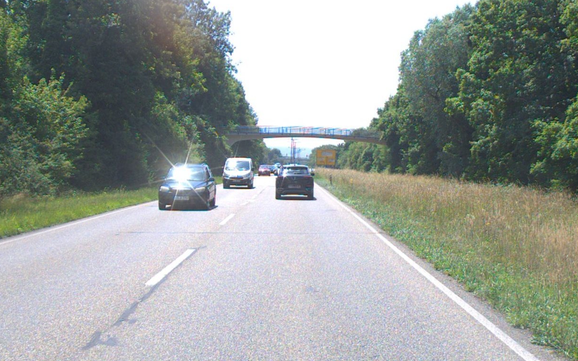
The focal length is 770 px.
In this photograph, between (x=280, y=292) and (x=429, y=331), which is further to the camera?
(x=280, y=292)

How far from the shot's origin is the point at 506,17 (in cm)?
4702

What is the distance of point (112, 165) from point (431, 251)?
33457 millimetres

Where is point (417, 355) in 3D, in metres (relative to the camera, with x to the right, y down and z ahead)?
(1.05, 1.35, 6.23)

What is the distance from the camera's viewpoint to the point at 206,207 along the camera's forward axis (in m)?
27.1

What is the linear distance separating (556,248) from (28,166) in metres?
23.6

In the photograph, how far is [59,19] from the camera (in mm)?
45487

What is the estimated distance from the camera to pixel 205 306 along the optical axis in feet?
27.8

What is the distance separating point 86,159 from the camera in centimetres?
3969

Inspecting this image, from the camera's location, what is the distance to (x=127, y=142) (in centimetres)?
5331

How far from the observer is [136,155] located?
50.6 m

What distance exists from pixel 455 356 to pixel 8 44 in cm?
3506

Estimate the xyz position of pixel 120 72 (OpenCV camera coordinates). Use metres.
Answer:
(-9.45, -5.80, 43.31)

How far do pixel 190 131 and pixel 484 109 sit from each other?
35207 mm

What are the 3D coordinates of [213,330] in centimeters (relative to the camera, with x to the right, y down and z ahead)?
(-70, 132, 718)

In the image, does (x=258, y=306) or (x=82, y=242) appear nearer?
(x=258, y=306)

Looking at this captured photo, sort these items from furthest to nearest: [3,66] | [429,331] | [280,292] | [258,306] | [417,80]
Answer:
[417,80]
[3,66]
[280,292]
[258,306]
[429,331]

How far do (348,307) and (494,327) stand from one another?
1673mm

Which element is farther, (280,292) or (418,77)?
(418,77)

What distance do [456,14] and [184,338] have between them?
6516 cm

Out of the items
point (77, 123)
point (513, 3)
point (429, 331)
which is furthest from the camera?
point (513, 3)

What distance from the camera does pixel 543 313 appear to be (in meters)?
7.38

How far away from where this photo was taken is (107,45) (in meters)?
43.7
